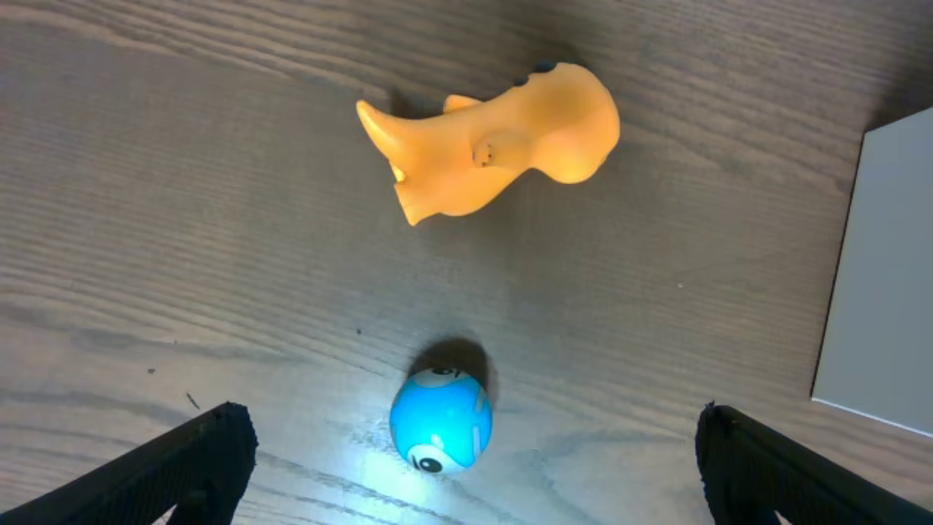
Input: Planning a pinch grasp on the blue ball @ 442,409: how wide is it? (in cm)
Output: 5.7 centimetres
